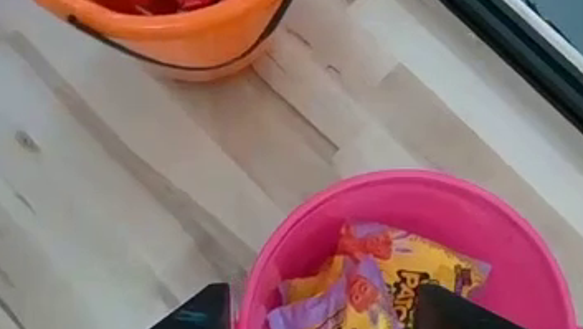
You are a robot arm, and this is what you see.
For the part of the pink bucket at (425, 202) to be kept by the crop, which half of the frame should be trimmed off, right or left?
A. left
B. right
A
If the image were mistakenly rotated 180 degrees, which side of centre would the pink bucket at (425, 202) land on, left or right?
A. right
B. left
B
